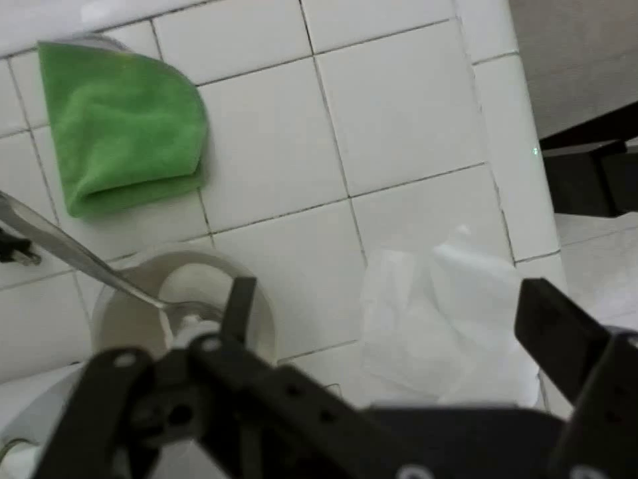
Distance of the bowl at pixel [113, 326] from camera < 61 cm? Yes.
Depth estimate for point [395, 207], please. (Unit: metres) The camera is 0.382 m from point [395, 207].
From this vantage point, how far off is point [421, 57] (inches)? I'd estimate 14.6 in.
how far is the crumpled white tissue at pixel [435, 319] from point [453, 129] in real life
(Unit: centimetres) ~14.6 cm
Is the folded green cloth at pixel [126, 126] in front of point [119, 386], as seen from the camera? No.
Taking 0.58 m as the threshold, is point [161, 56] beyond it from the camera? No.
